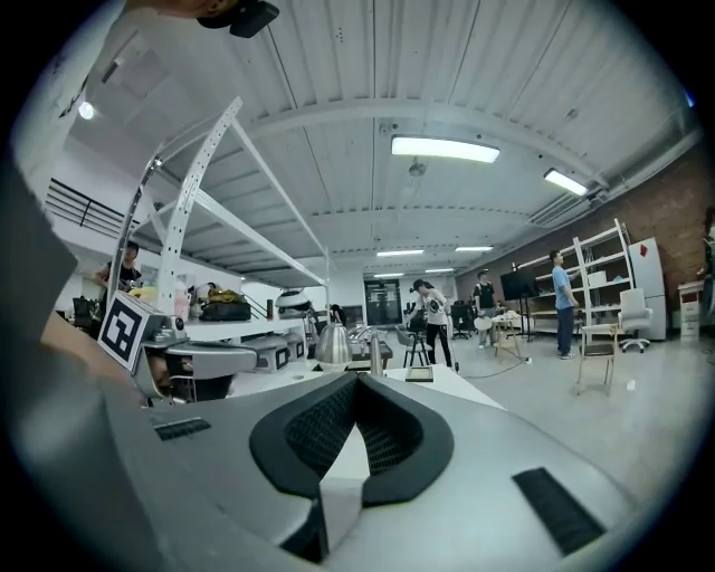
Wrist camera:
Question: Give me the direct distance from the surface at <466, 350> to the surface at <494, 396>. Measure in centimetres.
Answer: 204 centimetres

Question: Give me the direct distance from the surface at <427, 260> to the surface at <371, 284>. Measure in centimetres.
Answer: 183 centimetres

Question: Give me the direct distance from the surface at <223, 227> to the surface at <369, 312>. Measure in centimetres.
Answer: 452 centimetres

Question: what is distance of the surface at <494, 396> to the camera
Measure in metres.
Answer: 1.33 metres

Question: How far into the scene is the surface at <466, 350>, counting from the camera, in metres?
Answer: 3.16 metres

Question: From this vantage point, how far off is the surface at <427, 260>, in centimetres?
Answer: 480 centimetres

